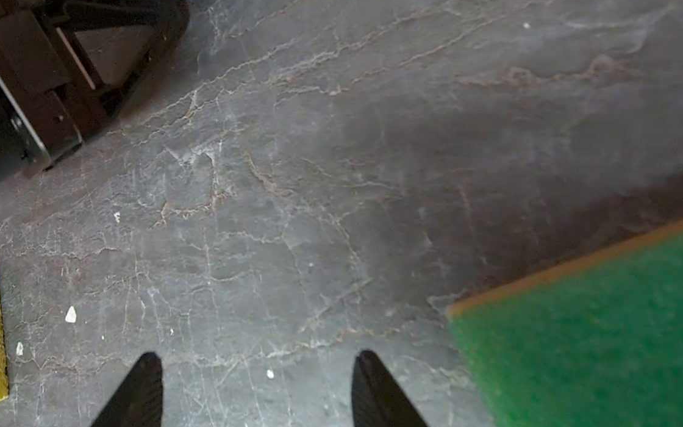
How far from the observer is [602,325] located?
0.131 meters

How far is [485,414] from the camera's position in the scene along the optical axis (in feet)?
0.514

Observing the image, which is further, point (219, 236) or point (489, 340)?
point (219, 236)

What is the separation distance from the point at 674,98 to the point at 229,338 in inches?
6.91

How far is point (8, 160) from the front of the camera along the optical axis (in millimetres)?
132

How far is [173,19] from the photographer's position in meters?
0.192

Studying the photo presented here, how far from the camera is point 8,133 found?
0.419 feet

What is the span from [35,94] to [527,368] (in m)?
0.168

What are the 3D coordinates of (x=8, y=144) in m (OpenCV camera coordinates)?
(-0.124, -0.023, 0.129)

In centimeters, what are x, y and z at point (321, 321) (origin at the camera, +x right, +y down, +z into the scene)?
(-1.0, 3.9, 17.4)

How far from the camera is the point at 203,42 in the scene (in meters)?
0.200

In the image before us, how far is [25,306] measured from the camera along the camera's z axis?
22.6 cm

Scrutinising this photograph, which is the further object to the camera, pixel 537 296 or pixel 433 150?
pixel 433 150

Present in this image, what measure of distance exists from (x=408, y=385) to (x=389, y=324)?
1.9 centimetres

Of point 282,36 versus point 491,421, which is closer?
point 491,421

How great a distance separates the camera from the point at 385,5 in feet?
0.566

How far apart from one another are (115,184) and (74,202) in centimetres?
3.4

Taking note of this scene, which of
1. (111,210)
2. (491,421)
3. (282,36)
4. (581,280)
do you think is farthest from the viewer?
(111,210)

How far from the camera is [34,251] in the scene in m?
0.227

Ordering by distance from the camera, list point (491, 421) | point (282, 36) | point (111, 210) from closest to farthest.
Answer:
point (491, 421) < point (282, 36) < point (111, 210)

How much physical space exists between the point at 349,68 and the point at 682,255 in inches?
4.51

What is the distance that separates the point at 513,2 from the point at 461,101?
38mm

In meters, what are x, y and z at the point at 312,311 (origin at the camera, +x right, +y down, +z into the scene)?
(-0.014, 0.036, 0.175)
